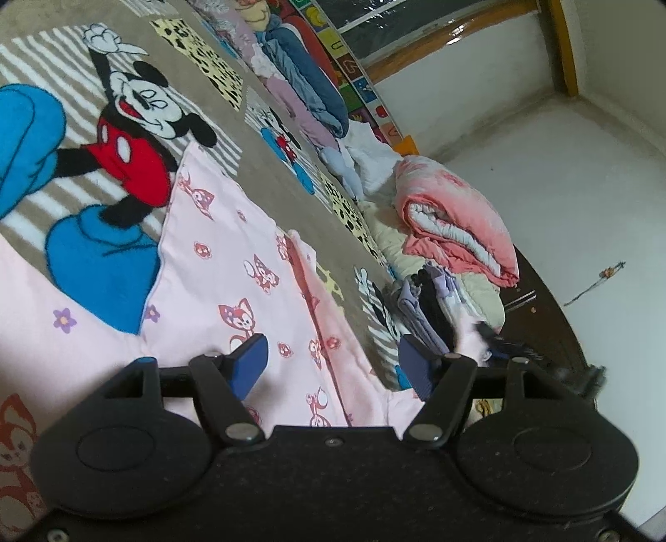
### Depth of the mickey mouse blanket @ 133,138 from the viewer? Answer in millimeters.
198 millimeters

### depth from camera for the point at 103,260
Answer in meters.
0.132 meters

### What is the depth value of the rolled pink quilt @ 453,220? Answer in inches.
40.1 inches

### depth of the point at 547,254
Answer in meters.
1.240 meters

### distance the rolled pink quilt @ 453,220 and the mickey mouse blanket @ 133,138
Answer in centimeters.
100.5 centimeters

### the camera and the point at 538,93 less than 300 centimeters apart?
yep

